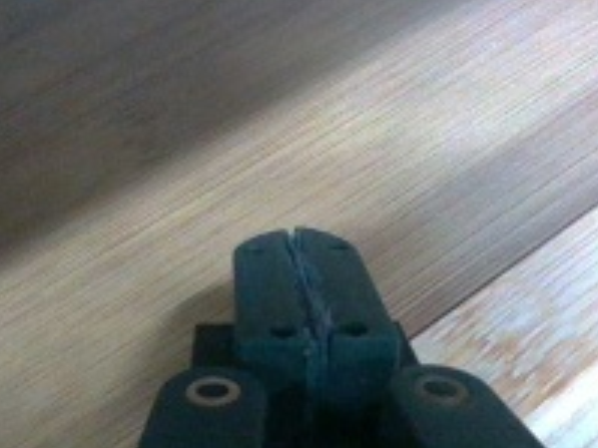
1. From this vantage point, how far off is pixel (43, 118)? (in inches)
6 in.
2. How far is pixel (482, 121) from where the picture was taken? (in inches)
6 in.
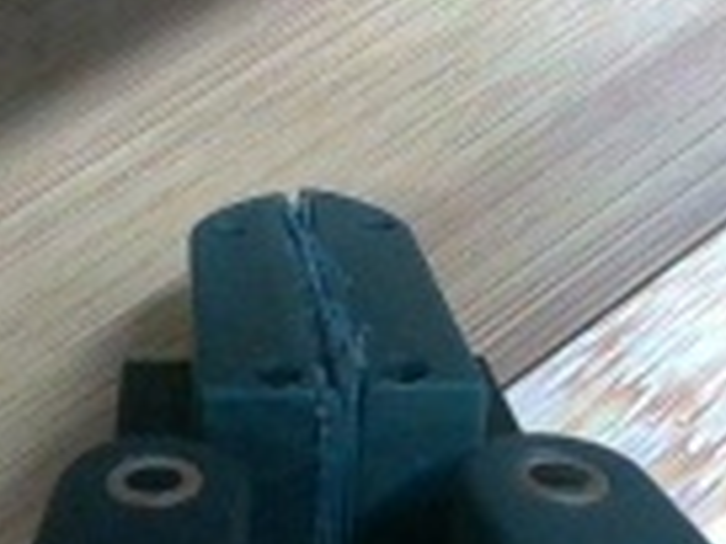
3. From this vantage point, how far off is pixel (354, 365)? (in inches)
3 in.
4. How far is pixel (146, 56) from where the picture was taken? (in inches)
5 in.
